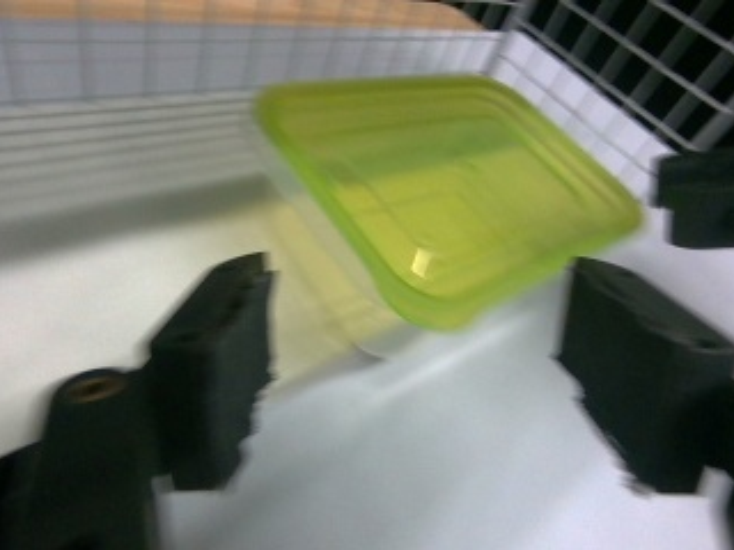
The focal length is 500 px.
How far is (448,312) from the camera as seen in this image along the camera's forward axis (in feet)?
0.470

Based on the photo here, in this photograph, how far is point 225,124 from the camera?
9.43 inches

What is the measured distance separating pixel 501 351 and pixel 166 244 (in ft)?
0.487

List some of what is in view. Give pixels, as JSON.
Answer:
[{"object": "container", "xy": [448, 189]}]

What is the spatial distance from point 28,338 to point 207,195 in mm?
85

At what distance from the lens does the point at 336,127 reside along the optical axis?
0.191m

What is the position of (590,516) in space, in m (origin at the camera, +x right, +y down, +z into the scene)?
(0.085, 0.092, 0.186)

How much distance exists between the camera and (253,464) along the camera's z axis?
15.8cm

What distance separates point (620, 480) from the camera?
201mm

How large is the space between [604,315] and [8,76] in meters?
0.244

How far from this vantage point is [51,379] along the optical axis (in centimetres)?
14.1

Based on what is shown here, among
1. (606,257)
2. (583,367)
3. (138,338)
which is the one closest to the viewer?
(583,367)

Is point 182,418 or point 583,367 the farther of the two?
point 583,367

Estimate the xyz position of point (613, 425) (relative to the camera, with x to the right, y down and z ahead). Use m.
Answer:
(0.043, 0.026, 0.087)

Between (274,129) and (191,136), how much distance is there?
7.6 centimetres

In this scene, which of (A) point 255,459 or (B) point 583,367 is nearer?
(B) point 583,367

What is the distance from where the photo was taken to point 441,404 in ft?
0.645

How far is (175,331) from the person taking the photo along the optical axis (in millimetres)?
73
